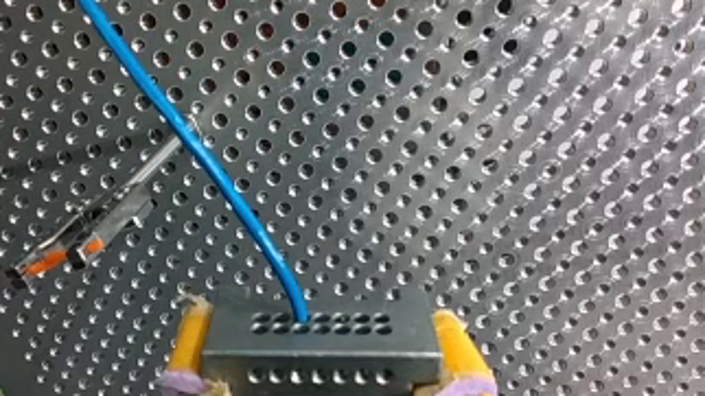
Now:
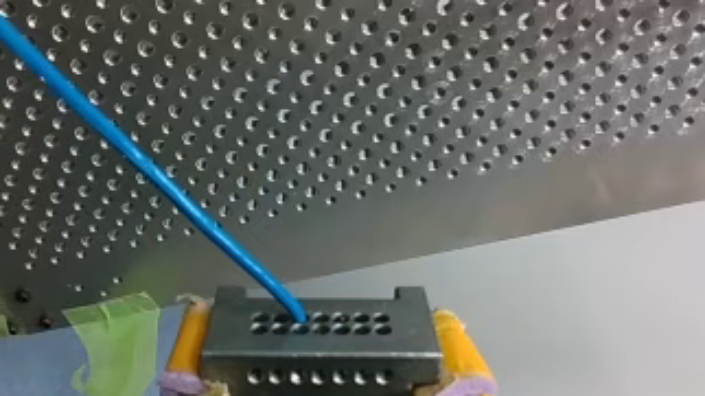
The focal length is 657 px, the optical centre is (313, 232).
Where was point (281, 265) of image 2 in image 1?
out of view
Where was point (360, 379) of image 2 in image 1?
moved
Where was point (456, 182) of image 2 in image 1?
out of view
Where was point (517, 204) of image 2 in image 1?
out of view
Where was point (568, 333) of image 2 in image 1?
out of view
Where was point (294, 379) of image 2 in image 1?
moved
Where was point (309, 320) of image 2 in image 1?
on the gripper
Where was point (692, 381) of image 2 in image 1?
out of view
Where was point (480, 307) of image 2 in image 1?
out of view
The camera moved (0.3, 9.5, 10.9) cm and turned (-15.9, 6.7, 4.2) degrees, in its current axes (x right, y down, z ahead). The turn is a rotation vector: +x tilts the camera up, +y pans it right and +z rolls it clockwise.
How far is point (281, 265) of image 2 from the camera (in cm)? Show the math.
Match in image 1: out of view, so can't triangulate
Depth by eye ≈ 47.2 cm
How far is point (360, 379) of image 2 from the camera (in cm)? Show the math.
Match in image 1: it moved, so can't triangulate
Depth by eye ≈ 11.6 cm
